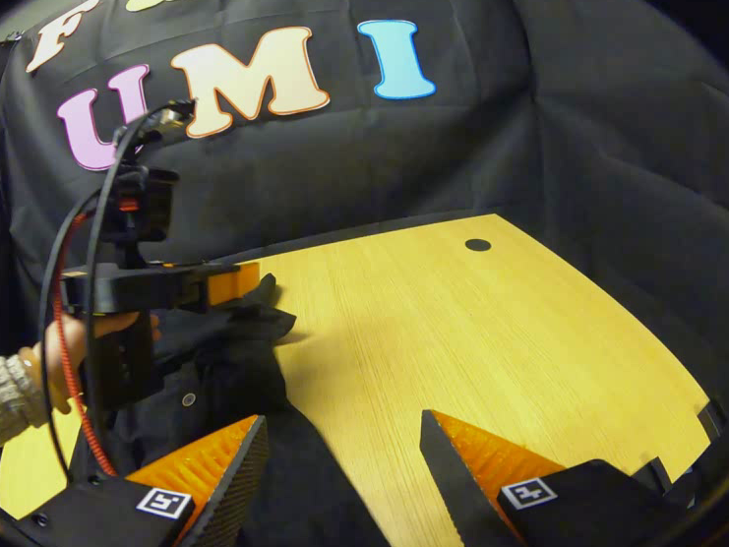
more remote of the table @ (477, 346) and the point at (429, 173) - the point at (429, 173)
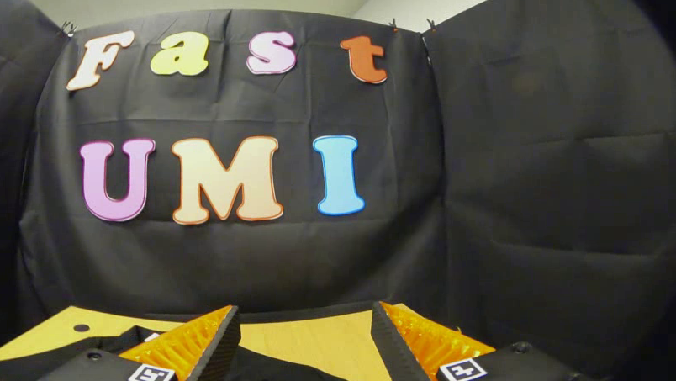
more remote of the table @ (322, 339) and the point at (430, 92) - the point at (430, 92)
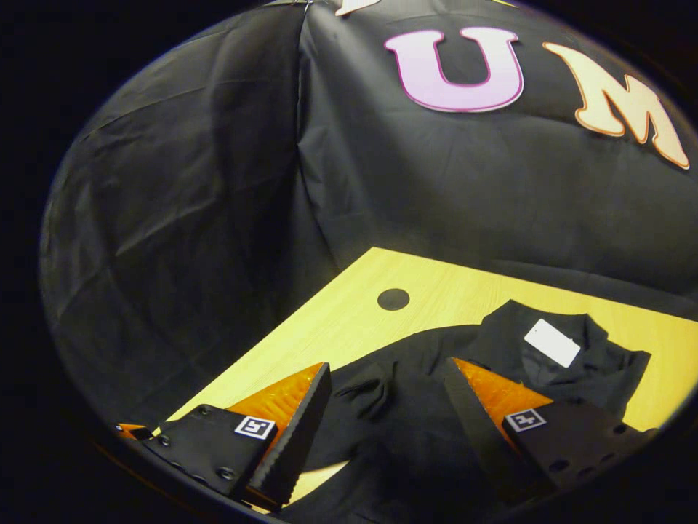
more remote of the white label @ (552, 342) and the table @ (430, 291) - the table
